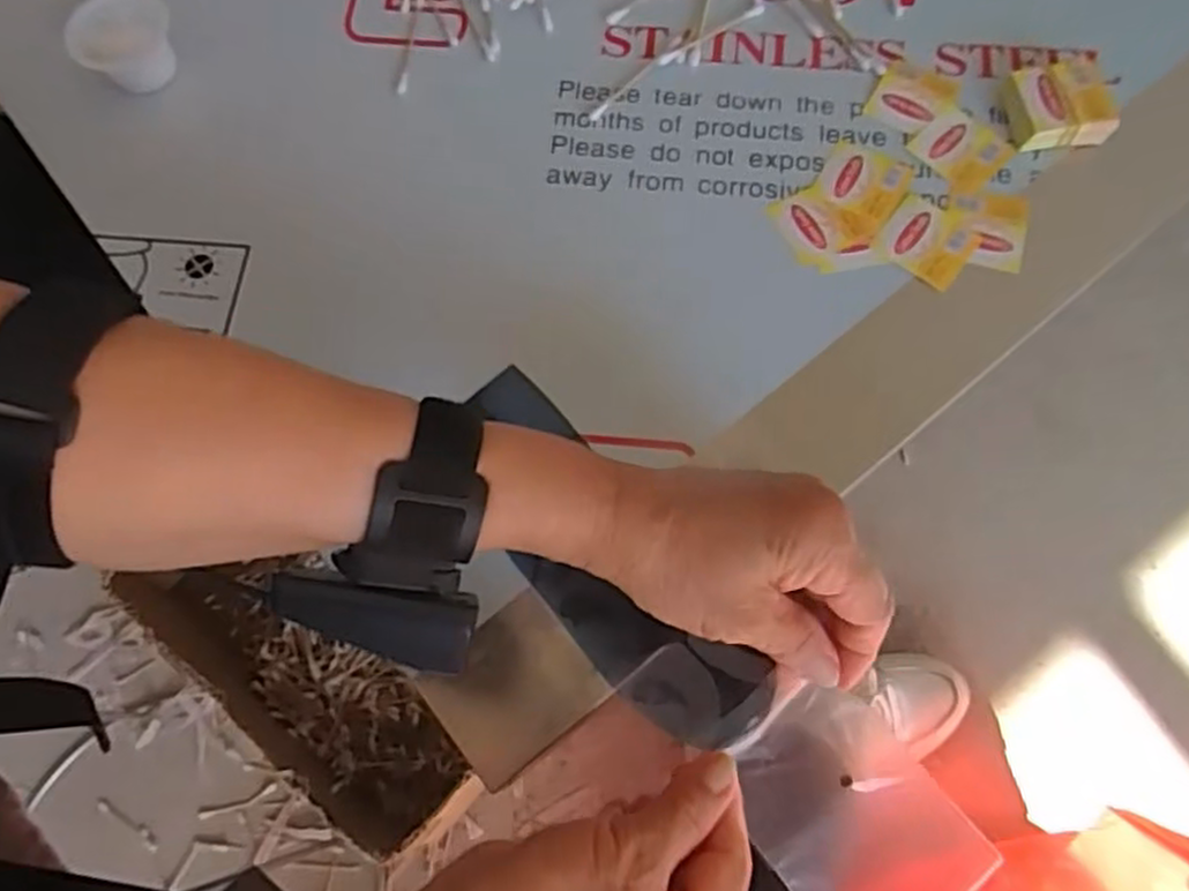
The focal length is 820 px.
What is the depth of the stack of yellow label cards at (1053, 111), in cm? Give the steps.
Edges: (1002, 106), (1118, 106)
True size ≈ 6.0 cm
Size in pixels = 1118 − 1002 = 116 px
Distance from the camera = focal length × true size ÷ size in pixels = 820 × 6.0 ÷ 116 = 42.4 cm
